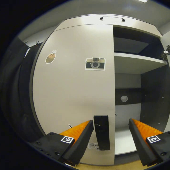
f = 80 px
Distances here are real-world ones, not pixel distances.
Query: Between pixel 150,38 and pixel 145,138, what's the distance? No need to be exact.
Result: about 42 cm
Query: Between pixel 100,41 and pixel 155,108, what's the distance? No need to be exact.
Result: about 40 cm
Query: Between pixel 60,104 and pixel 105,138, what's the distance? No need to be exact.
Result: about 15 cm
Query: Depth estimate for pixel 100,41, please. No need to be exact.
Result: about 18 cm
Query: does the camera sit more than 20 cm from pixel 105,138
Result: no
